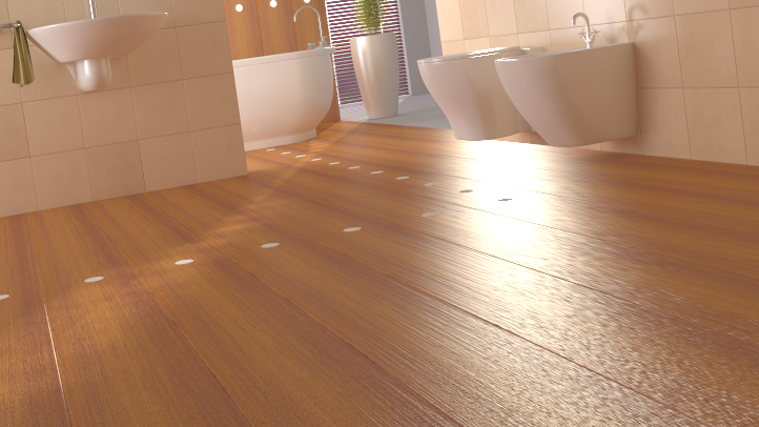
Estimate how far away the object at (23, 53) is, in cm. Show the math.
Edges: (19, 21), (19, 85)
True size ≈ 29.7 cm
Apparent size = 85 − 21 = 64 px
Focal length ≈ 930 px
Distance from the camera = focal length × true size / apparent size = 930 × 29.7 / 64 = 431.6 cm
